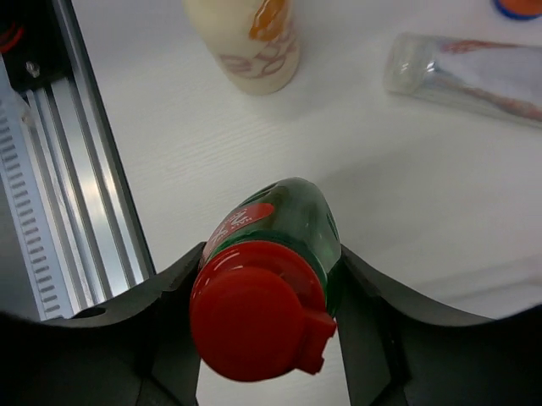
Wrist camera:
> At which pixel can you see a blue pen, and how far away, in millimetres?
I can't tell, because I don't see any blue pen.
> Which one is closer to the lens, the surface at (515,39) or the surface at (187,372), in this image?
The surface at (187,372) is nearer the lens.
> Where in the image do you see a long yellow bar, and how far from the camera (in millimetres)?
There isn't a long yellow bar in this view.
